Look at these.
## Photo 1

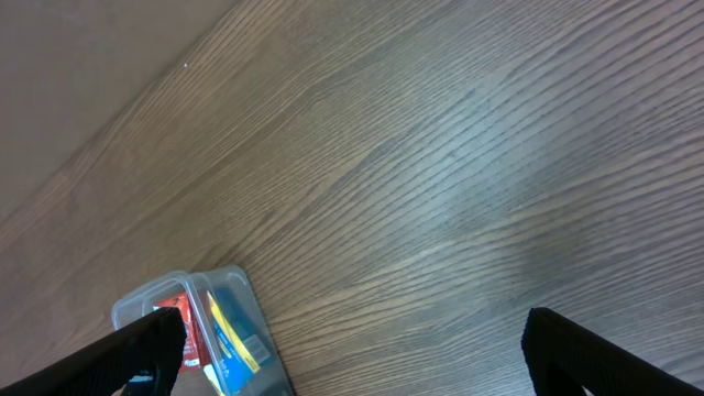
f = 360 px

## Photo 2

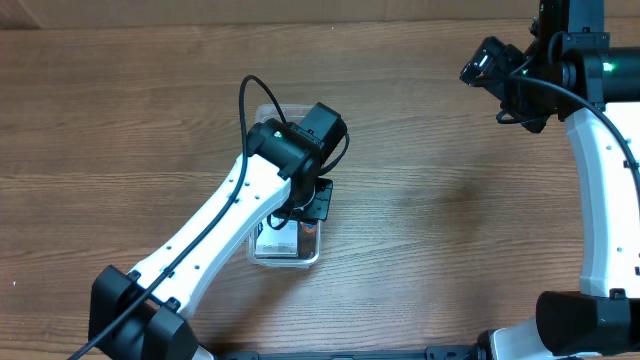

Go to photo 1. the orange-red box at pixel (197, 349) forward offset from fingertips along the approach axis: 0.232 m
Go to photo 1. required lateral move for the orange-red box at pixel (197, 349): left
